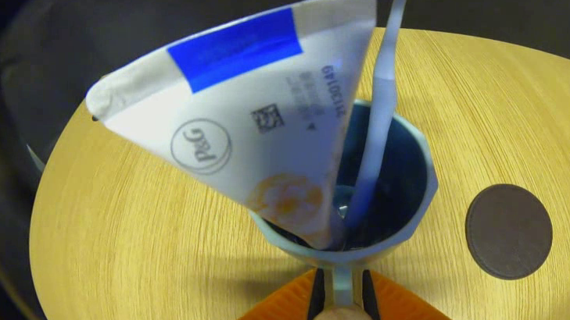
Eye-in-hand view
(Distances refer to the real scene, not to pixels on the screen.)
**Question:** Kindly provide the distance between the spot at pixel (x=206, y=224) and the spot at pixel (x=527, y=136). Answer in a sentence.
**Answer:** The straight-line distance between the spot at pixel (x=206, y=224) and the spot at pixel (x=527, y=136) is 16.3 inches.

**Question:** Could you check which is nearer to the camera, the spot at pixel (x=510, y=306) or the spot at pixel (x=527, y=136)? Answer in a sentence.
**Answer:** Between the spot at pixel (x=510, y=306) and the spot at pixel (x=527, y=136), the lens is nearest to the spot at pixel (x=510, y=306).

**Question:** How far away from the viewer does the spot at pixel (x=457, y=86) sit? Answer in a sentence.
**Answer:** The estimated depth of the spot at pixel (x=457, y=86) from the camera is 11.2 inches.

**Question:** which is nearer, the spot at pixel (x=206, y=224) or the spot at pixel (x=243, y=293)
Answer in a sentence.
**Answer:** Out of the spot at pixel (x=206, y=224) and the spot at pixel (x=243, y=293), closest to the camera is the spot at pixel (x=243, y=293).

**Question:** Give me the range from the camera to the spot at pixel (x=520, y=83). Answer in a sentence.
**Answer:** The range from the camera to the spot at pixel (x=520, y=83) is 10.5 inches.

